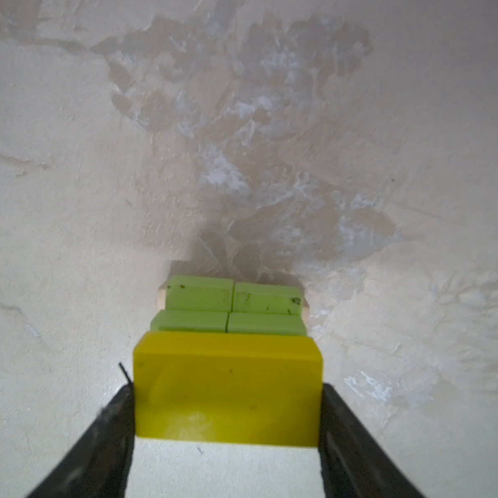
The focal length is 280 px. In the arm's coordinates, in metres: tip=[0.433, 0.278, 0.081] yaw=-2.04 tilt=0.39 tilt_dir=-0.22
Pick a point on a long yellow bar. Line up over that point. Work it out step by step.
Long yellow bar: pixel (227, 388)
Going straight down, the gripper lands at: (222, 406)
Gap right in the image ≈ 0.002 m
Gap up in the image ≈ 0.008 m
Image right, in the arm's axes = (cos(yaw), sin(yaw)) = (cos(-2.04), sin(-2.04)) = (-0.452, -0.892)
Image up, in the arm's axes = (-sin(yaw), cos(yaw)) = (0.892, -0.452)
Move = gap right × image right + gap up × image up = 0.002 × (-0.452, -0.892) + 0.008 × (0.892, -0.452) = (0.006, -0.005) m
Goal = tip + move = (0.433, 0.278) + (0.006, -0.005) = (0.439, 0.273) m
Distance to move = √(0.006² + (-0.005)²) = 0.008 m
Lined up before the move (within 0.02 m)? 0.008 < 0.02, so yes
